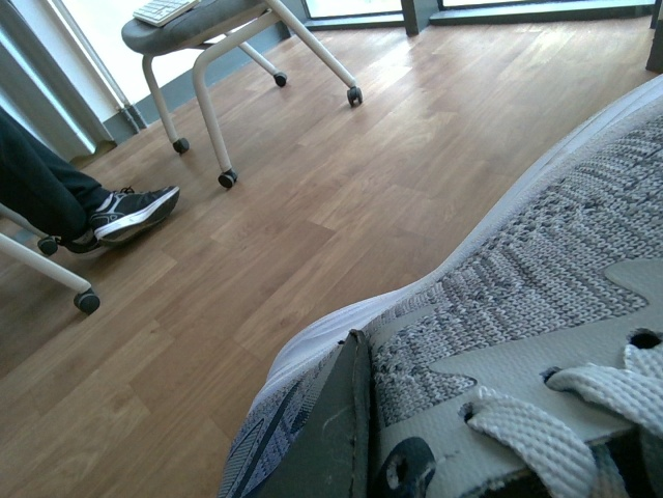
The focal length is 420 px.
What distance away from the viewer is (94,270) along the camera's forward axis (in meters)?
1.132

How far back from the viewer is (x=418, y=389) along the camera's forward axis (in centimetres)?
7.5

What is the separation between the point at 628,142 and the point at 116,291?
1.131 meters

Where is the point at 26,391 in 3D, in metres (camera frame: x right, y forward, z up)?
(-0.664, 0.892, -0.298)

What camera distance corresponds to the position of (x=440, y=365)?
0.251ft

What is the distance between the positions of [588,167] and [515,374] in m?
0.065

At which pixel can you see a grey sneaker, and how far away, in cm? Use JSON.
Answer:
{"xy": [539, 270], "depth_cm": 8.5}

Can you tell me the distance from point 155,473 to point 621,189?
757 millimetres

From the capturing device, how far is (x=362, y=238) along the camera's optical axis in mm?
879

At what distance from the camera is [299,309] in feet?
2.614

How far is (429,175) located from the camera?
3.114ft

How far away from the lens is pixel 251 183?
1185mm

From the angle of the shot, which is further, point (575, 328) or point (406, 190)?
point (406, 190)

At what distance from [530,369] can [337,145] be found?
3.815ft

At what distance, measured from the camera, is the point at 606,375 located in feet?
0.198

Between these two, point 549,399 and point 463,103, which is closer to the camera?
point 549,399

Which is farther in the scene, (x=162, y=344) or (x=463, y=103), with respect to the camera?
(x=463, y=103)

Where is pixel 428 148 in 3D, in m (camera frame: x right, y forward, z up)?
(0.241, 1.026, 0.263)
